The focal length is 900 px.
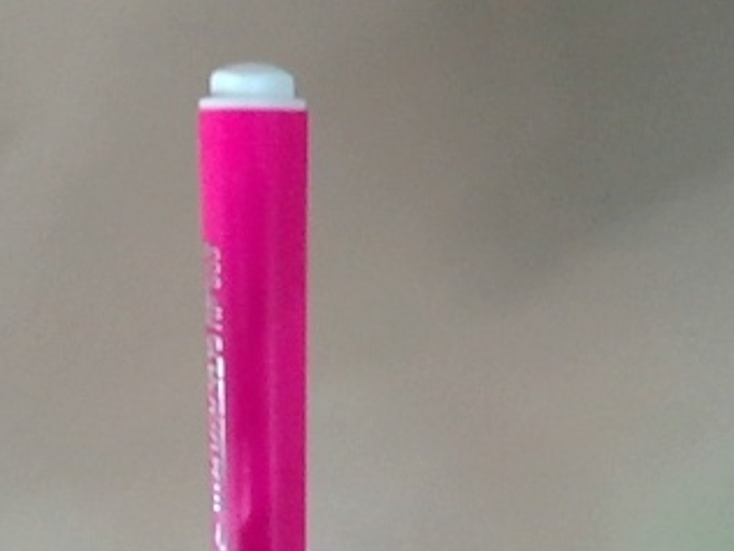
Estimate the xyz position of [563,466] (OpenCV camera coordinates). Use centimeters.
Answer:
(7.2, 7.0, 33.0)

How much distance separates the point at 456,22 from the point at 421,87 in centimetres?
1.9

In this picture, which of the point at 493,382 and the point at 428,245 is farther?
the point at 493,382

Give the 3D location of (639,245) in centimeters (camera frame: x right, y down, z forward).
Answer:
(7.5, -0.8, 25.5)

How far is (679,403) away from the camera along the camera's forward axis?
300 millimetres

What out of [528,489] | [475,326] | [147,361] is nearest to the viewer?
[475,326]

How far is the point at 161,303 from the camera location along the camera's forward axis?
29.2 centimetres

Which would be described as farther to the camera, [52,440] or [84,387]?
[52,440]

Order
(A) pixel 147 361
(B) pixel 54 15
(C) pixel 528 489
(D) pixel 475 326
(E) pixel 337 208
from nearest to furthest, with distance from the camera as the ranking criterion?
(B) pixel 54 15 < (E) pixel 337 208 < (D) pixel 475 326 < (A) pixel 147 361 < (C) pixel 528 489

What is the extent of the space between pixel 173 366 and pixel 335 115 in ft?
0.401

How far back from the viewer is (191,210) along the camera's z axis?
26.3 cm

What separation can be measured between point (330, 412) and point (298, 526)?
19.2 cm

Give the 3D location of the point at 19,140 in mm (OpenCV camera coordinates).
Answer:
(-98, -38, 251)

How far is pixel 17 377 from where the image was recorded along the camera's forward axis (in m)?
0.328

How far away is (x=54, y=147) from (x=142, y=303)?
0.205 ft

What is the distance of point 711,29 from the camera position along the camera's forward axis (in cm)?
21.1

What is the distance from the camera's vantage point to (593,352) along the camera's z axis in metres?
0.287

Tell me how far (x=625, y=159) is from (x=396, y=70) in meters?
0.063

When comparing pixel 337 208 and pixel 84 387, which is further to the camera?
pixel 84 387

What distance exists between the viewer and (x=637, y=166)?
238 mm

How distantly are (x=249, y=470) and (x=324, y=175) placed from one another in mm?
138

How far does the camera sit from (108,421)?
34.3 centimetres

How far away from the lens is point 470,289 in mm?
274
